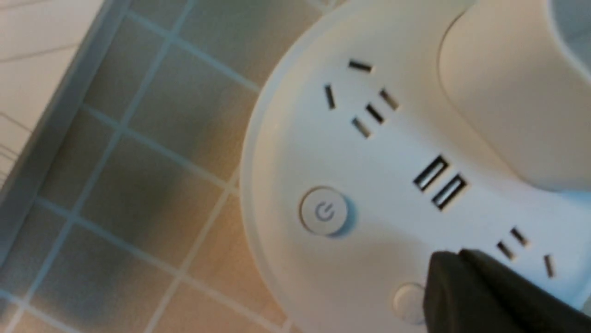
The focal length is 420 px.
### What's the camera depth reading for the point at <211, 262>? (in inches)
6.4 inches

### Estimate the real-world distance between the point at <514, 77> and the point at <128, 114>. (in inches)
5.2 inches

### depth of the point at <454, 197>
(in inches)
5.4 inches

